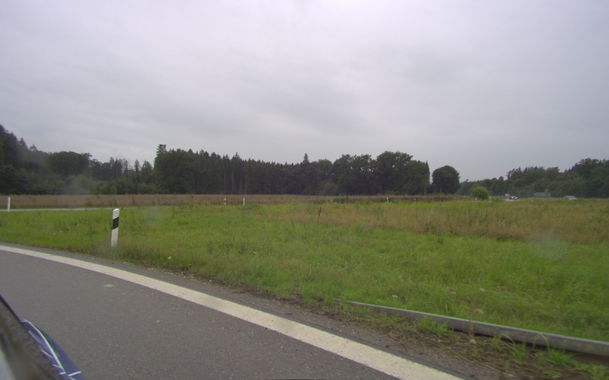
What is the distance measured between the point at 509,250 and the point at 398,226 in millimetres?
4219

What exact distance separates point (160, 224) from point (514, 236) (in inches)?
492

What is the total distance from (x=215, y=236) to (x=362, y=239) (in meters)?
4.49

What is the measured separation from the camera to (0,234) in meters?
10.6

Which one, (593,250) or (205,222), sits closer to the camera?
(593,250)

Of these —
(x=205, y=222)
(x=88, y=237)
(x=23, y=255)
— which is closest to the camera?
(x=23, y=255)

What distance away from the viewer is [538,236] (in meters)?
8.54

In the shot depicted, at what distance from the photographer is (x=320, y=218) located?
14.1 meters

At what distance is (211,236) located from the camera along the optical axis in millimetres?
10093

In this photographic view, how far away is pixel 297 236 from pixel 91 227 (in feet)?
30.5

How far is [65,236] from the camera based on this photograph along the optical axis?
10.3 m

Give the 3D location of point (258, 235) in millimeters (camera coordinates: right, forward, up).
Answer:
(-1342, 10163, -1465)

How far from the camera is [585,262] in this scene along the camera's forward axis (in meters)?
5.71

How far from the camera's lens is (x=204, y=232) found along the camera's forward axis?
10.7 metres

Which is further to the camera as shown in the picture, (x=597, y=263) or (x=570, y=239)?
(x=570, y=239)

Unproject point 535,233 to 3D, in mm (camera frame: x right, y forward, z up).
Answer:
(6435, 8626, -1180)

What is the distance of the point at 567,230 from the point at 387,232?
516 centimetres

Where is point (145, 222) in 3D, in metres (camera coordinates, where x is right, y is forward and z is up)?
(-6.58, 13.48, -1.40)

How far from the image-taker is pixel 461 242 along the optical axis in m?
8.10

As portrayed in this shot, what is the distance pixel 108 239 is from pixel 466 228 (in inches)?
433

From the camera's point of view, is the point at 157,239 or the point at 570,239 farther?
the point at 157,239

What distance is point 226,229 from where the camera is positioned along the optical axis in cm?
1174

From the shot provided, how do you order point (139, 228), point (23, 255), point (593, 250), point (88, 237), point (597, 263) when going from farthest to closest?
1. point (139, 228)
2. point (88, 237)
3. point (23, 255)
4. point (593, 250)
5. point (597, 263)
